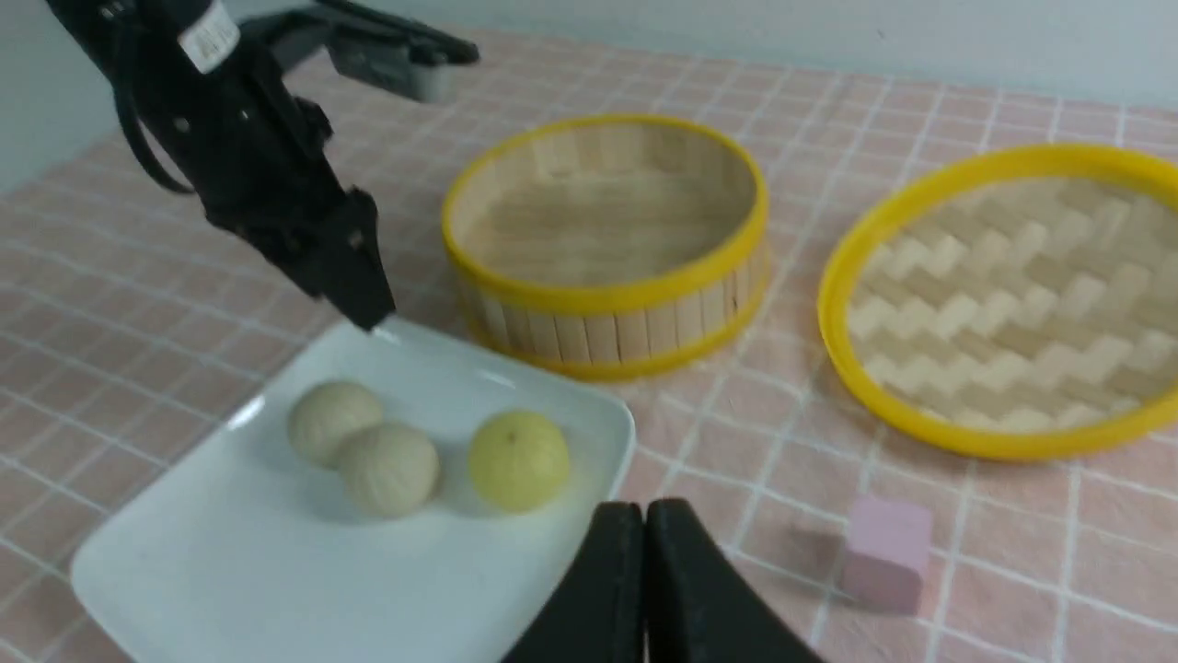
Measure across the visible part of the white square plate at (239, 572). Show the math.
Physical size ≈ 27.8 cm
Opposite edges: (144, 491), (616, 491)
Apparent size = 616 - 144 = 472 px
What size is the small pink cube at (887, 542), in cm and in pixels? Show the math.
Physical size ≈ 5.0 cm
Opposite edges: (876, 607), (895, 501)
Apparent size = √((895 - 876)² + (607 - 501)²) = 108 px
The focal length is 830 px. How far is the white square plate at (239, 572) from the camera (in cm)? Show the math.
Depth = focal length × physical size / apparent size = 830 × 27.8 / 472 = 48.9 cm
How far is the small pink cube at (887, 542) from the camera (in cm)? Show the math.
Depth = focal length × physical size / apparent size = 830 × 5.0 / 108 = 38.4 cm
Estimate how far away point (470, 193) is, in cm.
62.5
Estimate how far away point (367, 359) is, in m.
0.55
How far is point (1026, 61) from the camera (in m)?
0.73
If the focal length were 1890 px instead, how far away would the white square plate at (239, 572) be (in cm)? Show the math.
Depth = focal length × physical size / apparent size = 1890 × 27.8 / 472 = 111.3 cm
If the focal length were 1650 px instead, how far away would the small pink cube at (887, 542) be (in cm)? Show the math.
Depth = focal length × physical size / apparent size = 1650 × 5.0 / 108 = 76.4 cm
